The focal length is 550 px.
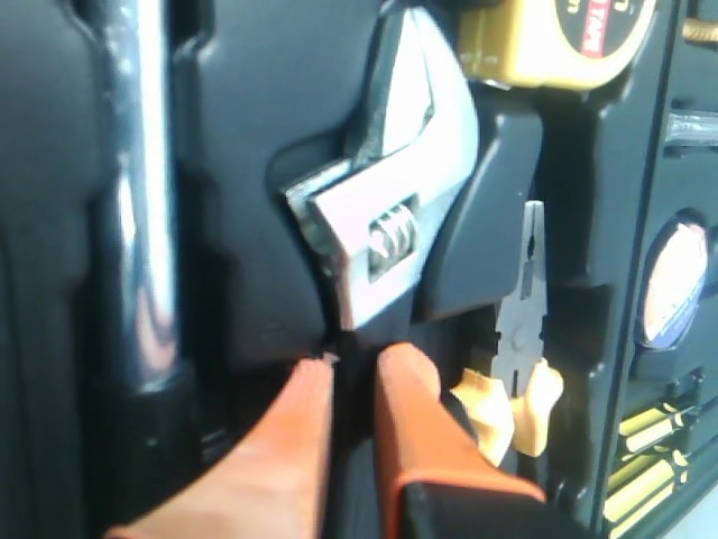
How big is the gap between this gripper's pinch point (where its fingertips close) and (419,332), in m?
0.021

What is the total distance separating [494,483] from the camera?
7.2cm

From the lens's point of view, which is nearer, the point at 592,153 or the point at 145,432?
the point at 145,432

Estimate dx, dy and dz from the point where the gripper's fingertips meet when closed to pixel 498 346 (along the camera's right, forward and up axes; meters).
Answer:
(0.037, 0.025, 0.005)

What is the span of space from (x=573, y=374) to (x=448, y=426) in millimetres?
96

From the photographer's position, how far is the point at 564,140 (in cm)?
14.2

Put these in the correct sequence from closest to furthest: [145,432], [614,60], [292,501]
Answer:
[292,501] < [145,432] < [614,60]

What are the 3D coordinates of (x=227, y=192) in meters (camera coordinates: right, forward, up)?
(-0.020, 0.086, 0.008)

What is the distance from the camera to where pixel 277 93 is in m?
0.086

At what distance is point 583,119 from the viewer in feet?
0.455

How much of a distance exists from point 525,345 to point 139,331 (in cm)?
10.6

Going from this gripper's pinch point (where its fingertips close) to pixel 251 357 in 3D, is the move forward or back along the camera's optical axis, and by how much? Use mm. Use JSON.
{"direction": "back", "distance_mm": 23}

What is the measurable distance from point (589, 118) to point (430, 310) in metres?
0.065

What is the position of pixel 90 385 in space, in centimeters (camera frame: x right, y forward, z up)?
(-4.1, 8.6, -2.2)

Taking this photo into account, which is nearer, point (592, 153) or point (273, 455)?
point (273, 455)

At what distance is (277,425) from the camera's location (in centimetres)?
8.6

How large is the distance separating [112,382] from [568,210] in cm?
11.7

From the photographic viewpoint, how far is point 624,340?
168 mm

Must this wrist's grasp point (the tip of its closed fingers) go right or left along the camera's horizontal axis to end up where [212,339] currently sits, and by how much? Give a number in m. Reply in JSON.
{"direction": "left", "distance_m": 0.025}

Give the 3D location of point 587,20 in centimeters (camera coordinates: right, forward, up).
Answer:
(5.0, 12.2, 4.9)

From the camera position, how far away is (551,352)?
0.169 m

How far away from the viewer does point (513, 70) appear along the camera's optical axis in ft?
0.375

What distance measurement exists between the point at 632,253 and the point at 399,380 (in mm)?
96

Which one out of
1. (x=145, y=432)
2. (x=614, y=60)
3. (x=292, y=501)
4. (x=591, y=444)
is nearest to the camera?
(x=292, y=501)

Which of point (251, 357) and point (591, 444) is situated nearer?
point (251, 357)

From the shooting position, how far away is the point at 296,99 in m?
0.088

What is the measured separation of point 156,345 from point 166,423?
0.013 meters
